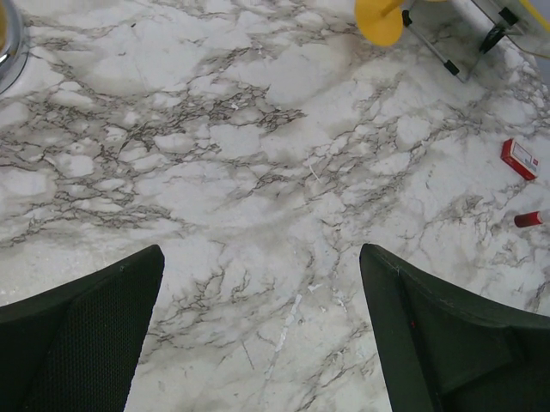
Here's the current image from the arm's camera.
true distance the point at [216, 275] to the point at [89, 79] (m):
0.233
the point at [216, 275] distance from lens (m):
0.337
the point at [228, 360]–the point at [178, 273] distance (m):
0.097
the point at [178, 273] z distance from camera (m):
0.324
the point at [228, 360] observed depth (m):
0.323
distance from camera to the point at [33, 246] (m):
0.284
closer: the point at [89, 79] or the point at [213, 58]:
point at [89, 79]
the point at [27, 151] range from camera (m):
0.298
